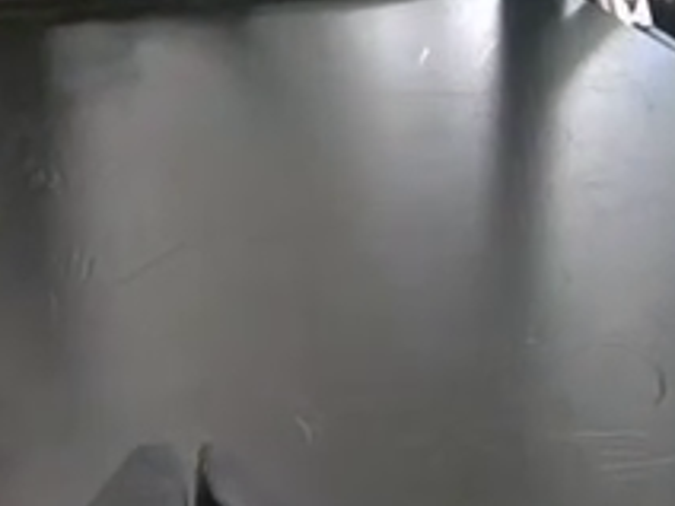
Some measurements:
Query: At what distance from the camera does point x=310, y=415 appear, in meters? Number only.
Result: 0.328
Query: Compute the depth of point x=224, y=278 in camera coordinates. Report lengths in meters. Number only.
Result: 0.391
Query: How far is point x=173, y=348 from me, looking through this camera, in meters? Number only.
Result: 0.352
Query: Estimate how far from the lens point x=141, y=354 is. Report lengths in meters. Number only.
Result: 0.349
